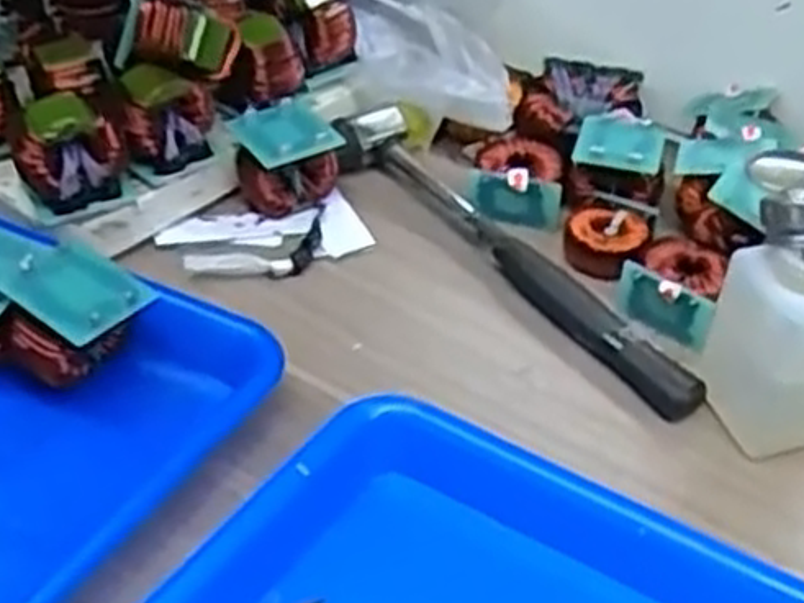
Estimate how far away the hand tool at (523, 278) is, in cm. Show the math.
Edge pixels: (376, 147), (695, 413)
Real span across the view ~ 20.8 cm
Apparent span = sqrt((695 - 376)**2 + (413 - 147)**2) = 415 px
Focal length ~ 1140 px
Distance = focal length * real span / apparent span = 1140 * 20.8 / 415 = 57.1 cm
